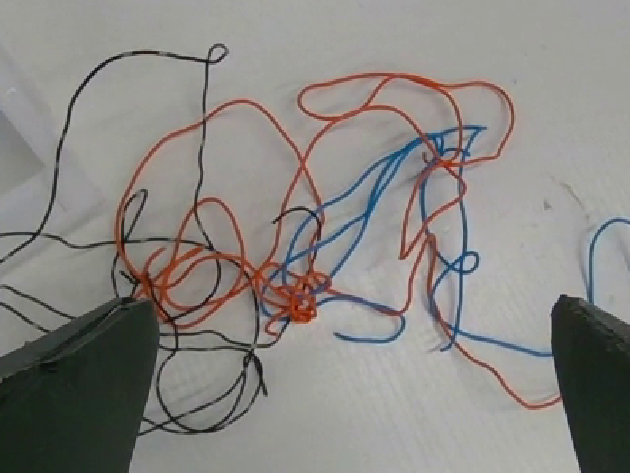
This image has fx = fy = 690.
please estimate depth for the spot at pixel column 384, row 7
370 millimeters
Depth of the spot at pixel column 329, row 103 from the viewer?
359 millimeters
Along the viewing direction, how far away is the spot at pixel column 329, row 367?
337 millimeters
